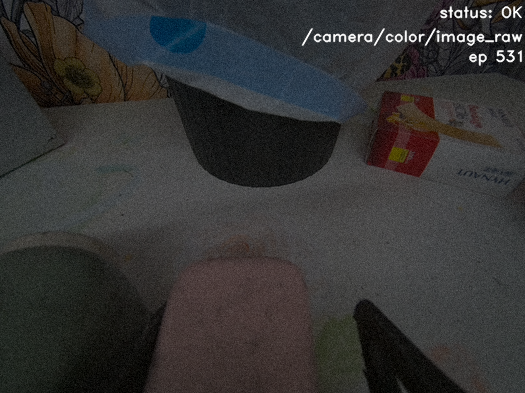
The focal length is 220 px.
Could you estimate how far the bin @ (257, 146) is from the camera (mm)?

194

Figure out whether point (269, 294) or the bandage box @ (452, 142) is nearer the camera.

point (269, 294)

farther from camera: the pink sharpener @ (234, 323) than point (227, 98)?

Nope.

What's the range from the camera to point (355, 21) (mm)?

135

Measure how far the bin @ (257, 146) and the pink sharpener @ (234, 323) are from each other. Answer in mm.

145

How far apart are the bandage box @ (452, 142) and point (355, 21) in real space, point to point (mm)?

148

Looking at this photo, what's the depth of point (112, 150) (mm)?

289

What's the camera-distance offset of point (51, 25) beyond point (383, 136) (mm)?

101

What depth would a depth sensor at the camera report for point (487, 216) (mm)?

197

